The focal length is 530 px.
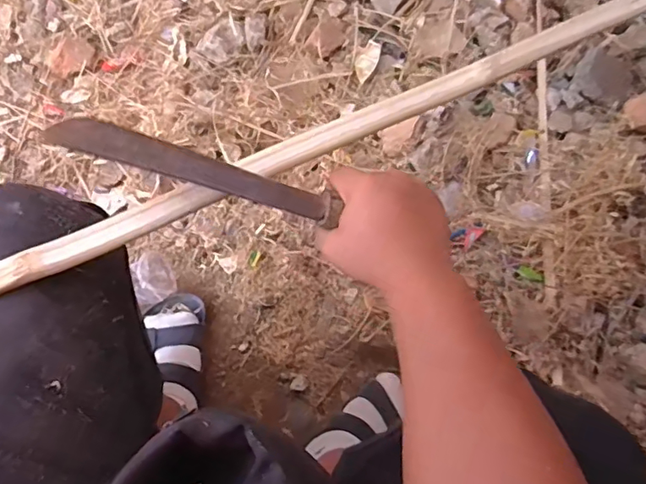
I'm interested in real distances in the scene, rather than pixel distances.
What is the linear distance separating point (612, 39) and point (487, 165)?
1.130 ft

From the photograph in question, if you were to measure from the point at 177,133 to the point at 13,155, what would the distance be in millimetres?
291

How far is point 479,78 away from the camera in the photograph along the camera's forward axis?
0.491 m

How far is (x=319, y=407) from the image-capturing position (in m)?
0.774

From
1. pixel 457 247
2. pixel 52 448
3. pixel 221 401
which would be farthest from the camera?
pixel 457 247

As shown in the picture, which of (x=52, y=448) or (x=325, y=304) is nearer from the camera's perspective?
(x=52, y=448)

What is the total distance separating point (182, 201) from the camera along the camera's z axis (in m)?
0.414

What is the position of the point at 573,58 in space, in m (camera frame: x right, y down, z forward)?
(0.408, -0.301, 0.905)

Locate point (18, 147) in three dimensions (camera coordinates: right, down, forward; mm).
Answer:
(-511, -158, 845)

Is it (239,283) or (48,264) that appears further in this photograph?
(239,283)

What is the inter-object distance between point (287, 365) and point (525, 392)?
0.490m

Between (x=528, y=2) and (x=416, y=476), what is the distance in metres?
0.883

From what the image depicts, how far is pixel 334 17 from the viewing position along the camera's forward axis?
935 millimetres

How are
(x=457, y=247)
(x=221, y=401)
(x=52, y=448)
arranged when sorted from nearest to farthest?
(x=52, y=448), (x=221, y=401), (x=457, y=247)

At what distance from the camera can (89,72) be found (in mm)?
880

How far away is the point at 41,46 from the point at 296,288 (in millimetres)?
621

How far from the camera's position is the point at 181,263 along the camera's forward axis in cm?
80.8

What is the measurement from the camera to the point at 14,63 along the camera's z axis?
886 mm

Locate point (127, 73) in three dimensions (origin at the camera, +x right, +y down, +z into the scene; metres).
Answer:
(-0.336, -0.288, 0.879)

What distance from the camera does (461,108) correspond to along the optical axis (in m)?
0.886

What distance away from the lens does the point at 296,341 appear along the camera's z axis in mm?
798

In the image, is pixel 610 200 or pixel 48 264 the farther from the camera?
pixel 610 200

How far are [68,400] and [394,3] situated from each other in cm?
83.2
